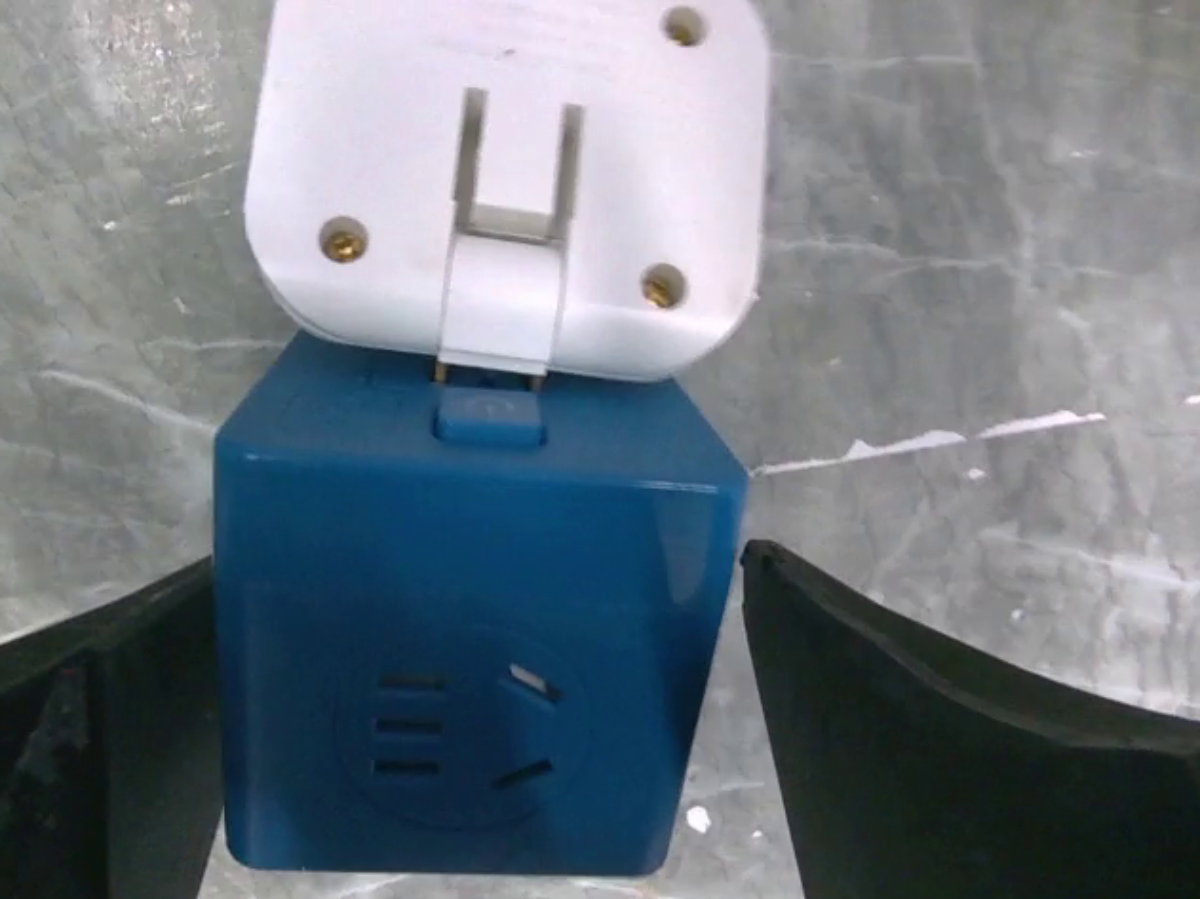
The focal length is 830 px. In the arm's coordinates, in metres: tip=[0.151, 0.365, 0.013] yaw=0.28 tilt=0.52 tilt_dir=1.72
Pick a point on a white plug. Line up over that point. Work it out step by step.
White plug: pixel (506, 175)
Spot straight below the gripper: (504, 555)
Gap right in the image ≈ 0.000 m
Gap up in the image ≈ 0.066 m
Image right, in the arm's axes = (cos(yaw), sin(yaw)) = (cos(0.28), sin(0.28)) = (0.961, 0.276)
Image up, in the arm's axes = (-sin(yaw), cos(yaw)) = (-0.276, 0.961)
Move = gap right × image right + gap up × image up = 0.000 × (0.961, 0.276) + 0.066 × (-0.276, 0.961) = (-0.018, 0.063) m
Goal = tip + move = (0.151, 0.365) + (-0.018, 0.063) = (0.133, 0.428) m
Distance to move = √((-0.018)² + 0.063²) = 0.066 m
Already lined up (within 0.02 m)? 0.066 ≥ 0.02, so no
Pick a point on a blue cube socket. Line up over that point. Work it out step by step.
Blue cube socket: pixel (478, 531)
Spot straight below the gripper: (504, 555)
Gap right in the image ≈ -0.004 m
Gap up in the image ≈ 0.029 m
Image right, in the arm's axes = (cos(yaw), sin(yaw)) = (cos(0.28), sin(0.28)) = (0.961, 0.276)
Image up, in the arm's axes = (-sin(yaw), cos(yaw)) = (-0.276, 0.961)
Move = gap right × image right + gap up × image up = -0.004 × (0.961, 0.276) + 0.029 × (-0.276, 0.961) = (-0.012, 0.027) m
Goal = tip + move = (0.151, 0.365) + (-0.012, 0.027) = (0.139, 0.392) m
Distance to move = √((-0.012)² + 0.027²) = 0.030 m
Already lined up (within 0.02 m)? 0.030 ≥ 0.02, so no
